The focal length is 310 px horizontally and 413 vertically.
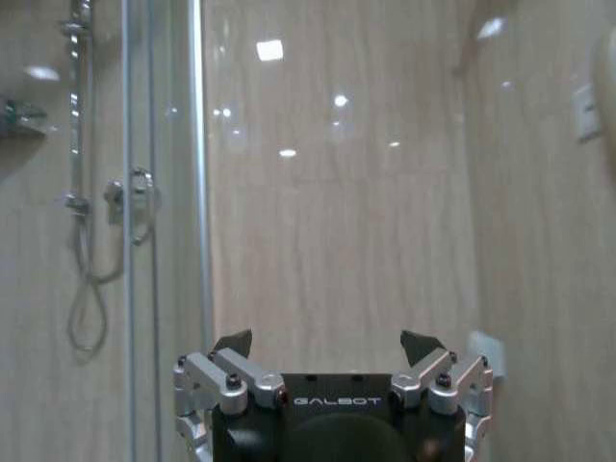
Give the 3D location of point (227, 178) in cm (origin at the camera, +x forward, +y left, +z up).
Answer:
(128.3, 34.8, 16.9)

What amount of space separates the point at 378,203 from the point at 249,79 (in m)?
0.67

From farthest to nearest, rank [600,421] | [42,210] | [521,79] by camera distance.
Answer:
[42,210], [521,79], [600,421]

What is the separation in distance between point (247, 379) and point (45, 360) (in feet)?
4.92

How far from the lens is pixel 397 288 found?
1261 mm

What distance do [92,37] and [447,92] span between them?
1503 millimetres

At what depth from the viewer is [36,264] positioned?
1231mm

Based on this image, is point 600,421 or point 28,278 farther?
point 28,278

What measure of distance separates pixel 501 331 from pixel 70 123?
5.833 ft

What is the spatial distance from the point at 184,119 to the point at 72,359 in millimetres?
831

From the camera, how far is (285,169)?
1.29 meters

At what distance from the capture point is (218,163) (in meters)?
1.29

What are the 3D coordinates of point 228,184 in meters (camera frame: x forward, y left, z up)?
(1.281, 0.343, 0.151)

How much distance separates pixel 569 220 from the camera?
2.637ft

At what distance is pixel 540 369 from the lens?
3.015 ft

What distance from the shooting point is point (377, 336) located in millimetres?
1246

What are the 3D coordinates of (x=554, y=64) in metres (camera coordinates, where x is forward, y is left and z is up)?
(0.833, -0.647, 0.338)

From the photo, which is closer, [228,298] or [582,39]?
[582,39]

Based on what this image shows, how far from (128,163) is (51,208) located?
0.72 metres

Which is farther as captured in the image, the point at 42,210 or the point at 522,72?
the point at 42,210

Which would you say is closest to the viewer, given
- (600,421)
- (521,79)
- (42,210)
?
(600,421)

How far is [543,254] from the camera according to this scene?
0.90 m

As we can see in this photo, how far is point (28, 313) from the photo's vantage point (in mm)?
1215
